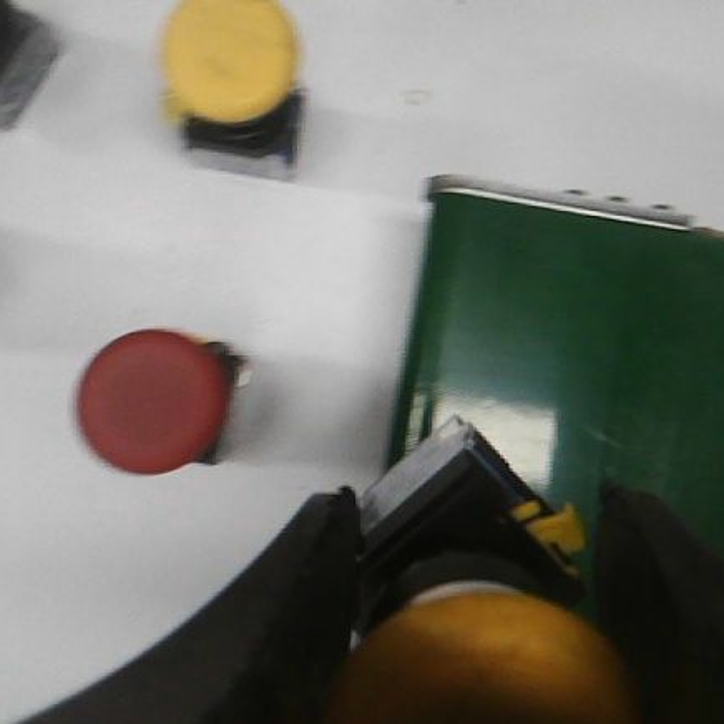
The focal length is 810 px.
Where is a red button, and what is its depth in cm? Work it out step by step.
Position in the image: (153, 391)
Endpoints: (87, 369), (217, 434)
Apparent size = √((217 − 87)² + (434 − 369)²) = 145 px
Actual size ≈ 3.8 cm
Distance = focal length × actual size ÷ apparent size = 810 × 3.8 ÷ 145 = 21.2 cm
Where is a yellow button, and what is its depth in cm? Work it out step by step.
Position in the image: (231, 50)
Endpoints: (165, 62), (298, 62)
Apparent size = 298 − 165 = 133 px
Actual size ≈ 3.6 cm
Distance = focal length × actual size ÷ apparent size = 810 × 3.6 ÷ 133 = 21.9 cm
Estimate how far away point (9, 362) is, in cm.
28.2
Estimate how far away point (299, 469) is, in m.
0.296
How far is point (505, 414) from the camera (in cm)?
24.2
